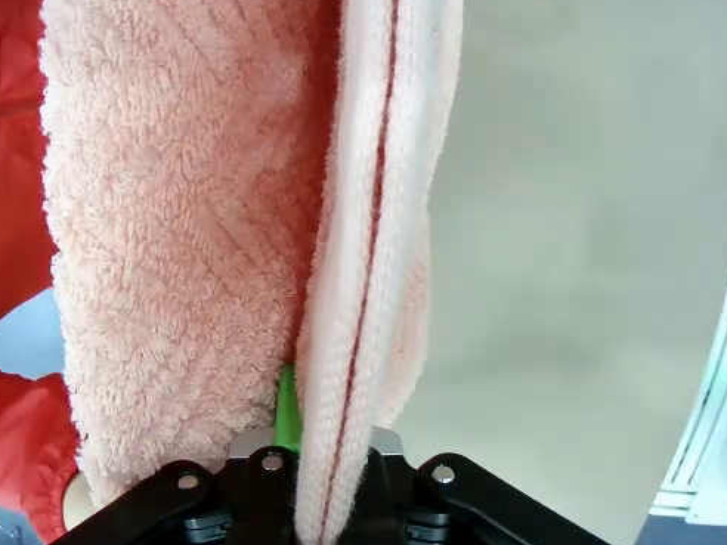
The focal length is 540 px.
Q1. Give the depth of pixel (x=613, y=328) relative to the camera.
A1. 0.503 meters

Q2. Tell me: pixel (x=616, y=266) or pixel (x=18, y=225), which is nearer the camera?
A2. pixel (x=18, y=225)

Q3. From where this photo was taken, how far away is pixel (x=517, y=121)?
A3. 0.479 meters

